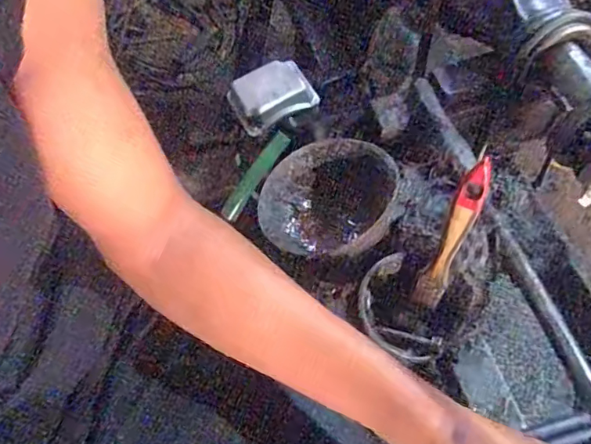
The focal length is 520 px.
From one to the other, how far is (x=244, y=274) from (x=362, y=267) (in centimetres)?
12.5

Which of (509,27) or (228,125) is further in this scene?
(228,125)

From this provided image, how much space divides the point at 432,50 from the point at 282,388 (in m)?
0.380

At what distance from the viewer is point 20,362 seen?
0.341m

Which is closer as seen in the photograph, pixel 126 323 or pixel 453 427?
pixel 453 427

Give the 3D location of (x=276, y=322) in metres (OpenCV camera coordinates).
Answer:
(-0.013, 0.070, 0.370)

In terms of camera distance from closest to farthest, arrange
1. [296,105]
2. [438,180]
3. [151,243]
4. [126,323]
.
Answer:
[151,243] → [126,323] → [438,180] → [296,105]

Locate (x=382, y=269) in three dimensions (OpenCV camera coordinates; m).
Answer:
(0.073, 0.040, 0.446)

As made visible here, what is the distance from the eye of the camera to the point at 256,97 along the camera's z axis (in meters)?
0.563

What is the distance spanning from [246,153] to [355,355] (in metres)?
0.293

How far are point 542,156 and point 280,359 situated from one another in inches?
10.94

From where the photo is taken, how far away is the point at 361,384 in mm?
351

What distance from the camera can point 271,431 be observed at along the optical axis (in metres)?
0.428

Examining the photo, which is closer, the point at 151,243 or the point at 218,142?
the point at 151,243

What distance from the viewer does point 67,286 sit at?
0.355 m

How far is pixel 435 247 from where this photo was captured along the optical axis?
1.410 ft

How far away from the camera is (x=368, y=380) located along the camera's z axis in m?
0.350

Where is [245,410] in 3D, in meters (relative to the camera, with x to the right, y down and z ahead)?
(-0.041, 0.153, 0.428)

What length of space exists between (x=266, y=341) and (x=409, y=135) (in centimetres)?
23.3

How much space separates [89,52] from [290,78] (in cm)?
32.1

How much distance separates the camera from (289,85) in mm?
558

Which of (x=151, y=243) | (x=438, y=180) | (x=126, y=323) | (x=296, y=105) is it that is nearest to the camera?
(x=151, y=243)

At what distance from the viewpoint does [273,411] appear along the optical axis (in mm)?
430
